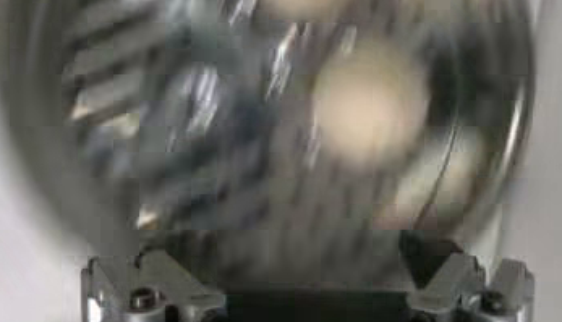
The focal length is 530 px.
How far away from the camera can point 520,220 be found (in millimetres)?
534

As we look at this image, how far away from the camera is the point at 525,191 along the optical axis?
1.764 feet

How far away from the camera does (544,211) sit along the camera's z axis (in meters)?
0.506

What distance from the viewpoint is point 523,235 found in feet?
1.723

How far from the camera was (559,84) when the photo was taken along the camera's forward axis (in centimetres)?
52.0
